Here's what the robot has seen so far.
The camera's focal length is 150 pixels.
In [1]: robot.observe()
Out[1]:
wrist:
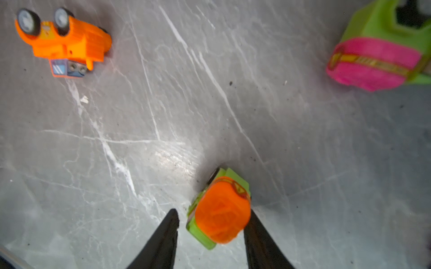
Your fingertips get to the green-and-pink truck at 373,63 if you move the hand 73 mm to the right, 82 mm up and 10 mm forward.
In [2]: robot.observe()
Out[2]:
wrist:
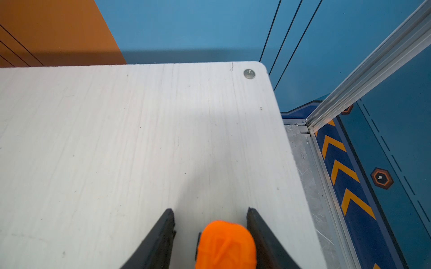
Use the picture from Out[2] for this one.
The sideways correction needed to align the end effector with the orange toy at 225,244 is 7 mm to the right.
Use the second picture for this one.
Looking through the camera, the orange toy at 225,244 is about 67 mm away.
